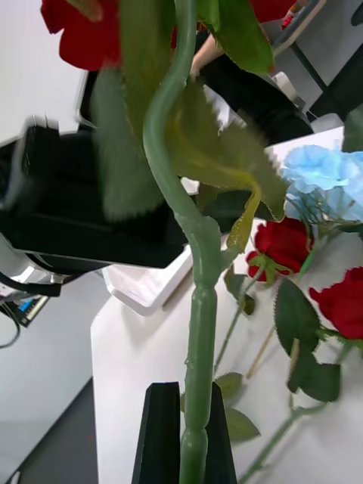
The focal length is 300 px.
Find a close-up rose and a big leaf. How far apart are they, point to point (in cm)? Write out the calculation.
Close-up rose: pixel (290, 244), depth ≈ 37.4 cm
Big leaf: pixel (293, 314), depth ≈ 26.3 cm
Gap in the image plane ≈ 7.4 cm
Depth gap = 37.4 - 26.3 = 11.1 cm
Distance = √(gap in the image plane² + depth gap²) = √(7.4² + 11.1²) = 13.3 cm
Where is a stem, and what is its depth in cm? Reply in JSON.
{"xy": [261, 269], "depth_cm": 40.1}
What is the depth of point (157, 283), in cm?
73.3
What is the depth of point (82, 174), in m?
0.167
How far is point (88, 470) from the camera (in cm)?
170.6
